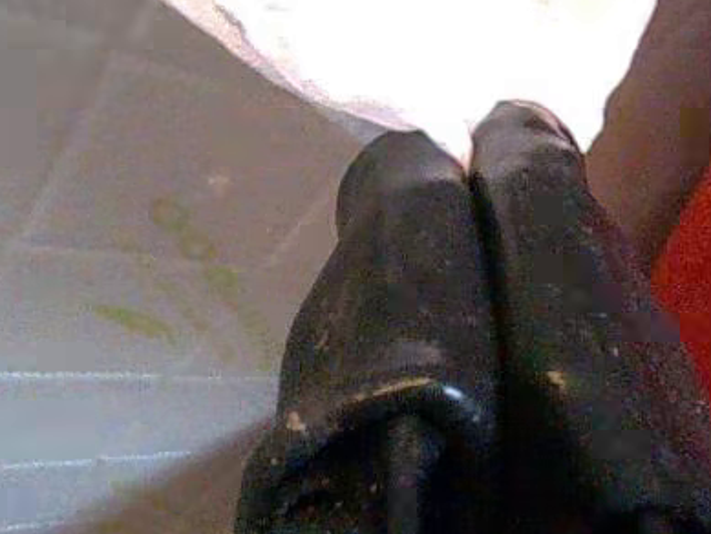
Question: What depth would a depth sensor at the camera report for the surface at (191, 271)? Measure in cm. A rough figure will do. Say it as you would aloud.
Answer: Thirty-one centimetres.

Question: What depth would a depth sensor at the camera report for the surface at (203, 216)? Measure in cm. A rough figure will do. Say it as you would aloud.
Answer: Twenty-eight centimetres.

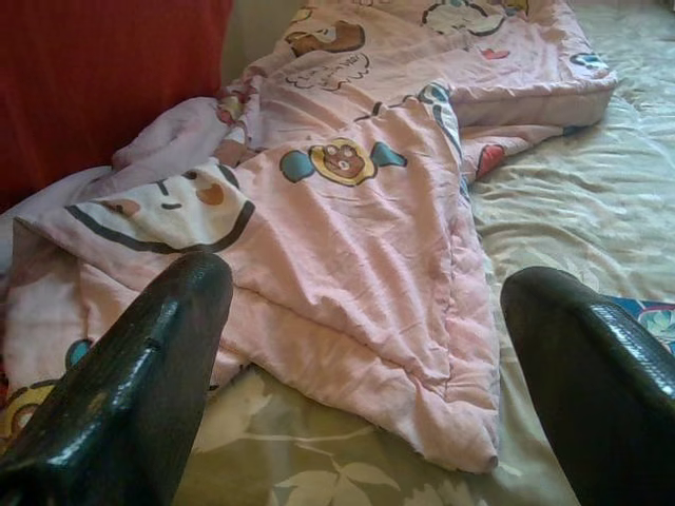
Question: What depth would a depth sensor at the camera report for the grey leaf-print sheet at (317, 480)? Measure in cm. A rough figure will do. Say it as you would aloud.
Answer: Thirty centimetres.

Question: What depth would a depth sensor at the camera report for the surface at (208, 45)? Measure in cm. A rough figure will do. Say it as you would aloud.
Answer: Sixty centimetres.

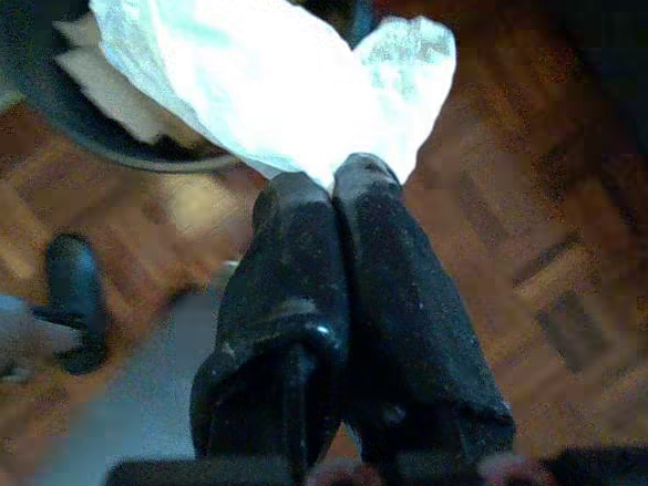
Question: What depth would a depth sensor at the camera report for the crumpled white tissue at (261, 82)? Measure in cm. A rough figure will do. Say it as you would aloud.
Answer: Eight centimetres.

Question: What depth would a depth sensor at the camera report for the surface at (627, 479)? Measure in cm. A rough figure will do. Say it as you would aloud.
Answer: Five centimetres.

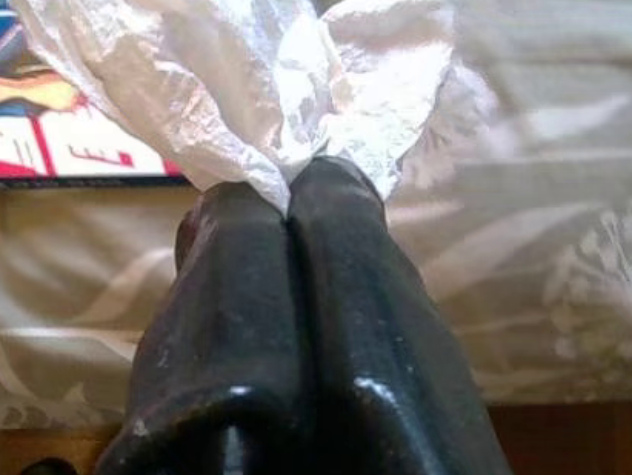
Question: What depth would a depth sensor at the camera report for the surface at (571, 214)? Measure in cm. A rough figure will do. Say it as you would aloud.
Answer: Twenty-five centimetres.

Question: What depth would a depth sensor at the camera report for the surface at (578, 209)? Measure in cm. A rough figure will do. Say it as you would aloud.
Answer: Twenty-five centimetres.

